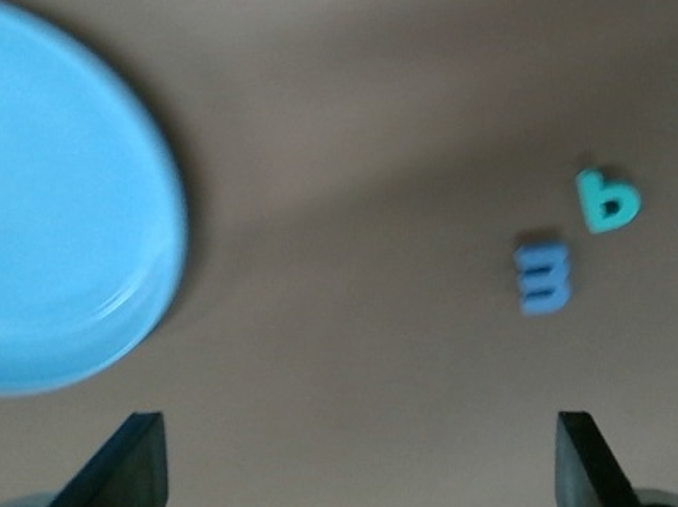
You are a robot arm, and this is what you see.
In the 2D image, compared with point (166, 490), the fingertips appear higher.
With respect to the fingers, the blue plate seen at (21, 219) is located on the left.
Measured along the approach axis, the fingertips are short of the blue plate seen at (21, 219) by 6.1 inches.
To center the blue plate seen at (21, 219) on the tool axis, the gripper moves 6.9 inches to the left and 1.1 inches up.
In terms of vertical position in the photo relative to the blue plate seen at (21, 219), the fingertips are further down.
